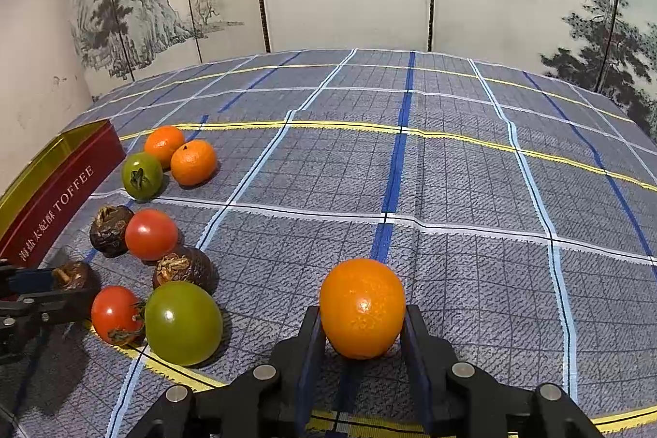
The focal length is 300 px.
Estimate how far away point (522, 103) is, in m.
0.305
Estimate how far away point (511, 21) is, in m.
0.546
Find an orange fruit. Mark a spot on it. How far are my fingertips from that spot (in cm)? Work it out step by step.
Where the fingertips would meet: at (363, 321), depth ≈ 12.9 cm
Orange fruit: at (362, 296), depth ≈ 10.0 cm
Forward = object depth − fingertip depth = 10.0 − 12.9 = -2.9 cm
Right of the fingertips ≈ -0.1 cm
Down from the fingertips ≈ -1.7 cm
Distance = √(forward² + right² + down²) = √((-2.9)² + (-0.1)² + (-1.7)²) = 3.4 cm
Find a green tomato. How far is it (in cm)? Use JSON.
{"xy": [182, 317], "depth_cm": 9.7}
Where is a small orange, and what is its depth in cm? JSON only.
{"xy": [166, 138], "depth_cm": 20.5}
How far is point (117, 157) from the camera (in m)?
0.240
